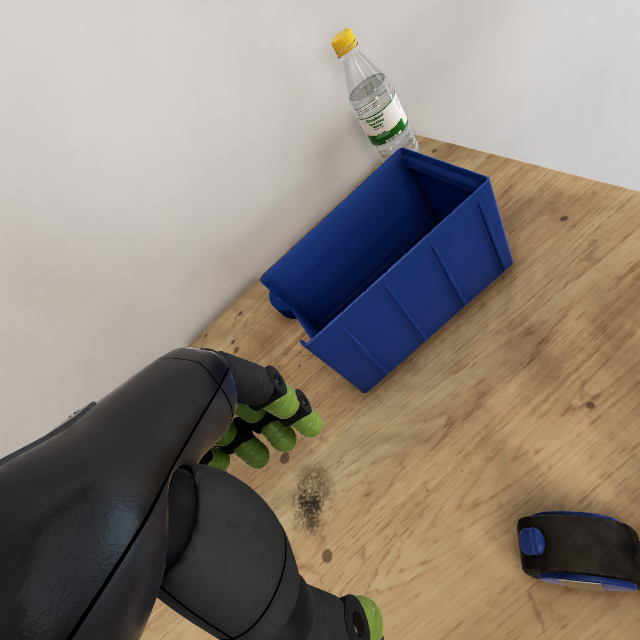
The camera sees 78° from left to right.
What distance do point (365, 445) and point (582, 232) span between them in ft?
1.07

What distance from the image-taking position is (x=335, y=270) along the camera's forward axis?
527 mm

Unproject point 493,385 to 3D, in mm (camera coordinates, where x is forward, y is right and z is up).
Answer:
(387, 170, -64)

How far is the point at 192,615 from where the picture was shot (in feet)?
0.29

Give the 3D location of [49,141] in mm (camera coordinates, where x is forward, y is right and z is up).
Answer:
(508, -347, 229)

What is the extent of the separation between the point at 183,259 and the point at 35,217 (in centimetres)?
20.5

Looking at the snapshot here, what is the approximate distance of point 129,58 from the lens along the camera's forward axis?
499 millimetres

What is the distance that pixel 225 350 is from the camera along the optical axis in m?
0.67

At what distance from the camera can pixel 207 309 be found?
0.73 m

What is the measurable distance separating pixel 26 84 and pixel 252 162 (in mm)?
290

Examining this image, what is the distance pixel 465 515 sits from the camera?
1.115 ft

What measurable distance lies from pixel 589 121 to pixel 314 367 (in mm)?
879

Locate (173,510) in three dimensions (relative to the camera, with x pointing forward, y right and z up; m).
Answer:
(0.085, -0.031, -0.041)

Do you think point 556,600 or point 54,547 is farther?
point 556,600

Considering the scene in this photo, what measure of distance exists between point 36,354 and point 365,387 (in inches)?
21.35

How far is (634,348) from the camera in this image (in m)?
0.34

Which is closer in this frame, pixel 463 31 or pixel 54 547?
pixel 54 547

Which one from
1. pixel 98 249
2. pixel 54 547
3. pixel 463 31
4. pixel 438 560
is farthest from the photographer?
pixel 463 31

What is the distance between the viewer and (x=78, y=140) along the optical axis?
1.706 feet

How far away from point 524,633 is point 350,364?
0.25 m

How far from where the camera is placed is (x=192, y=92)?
0.55 m

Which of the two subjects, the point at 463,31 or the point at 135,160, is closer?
the point at 135,160

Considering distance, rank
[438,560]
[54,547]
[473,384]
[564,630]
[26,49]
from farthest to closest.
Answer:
[26,49], [473,384], [438,560], [564,630], [54,547]
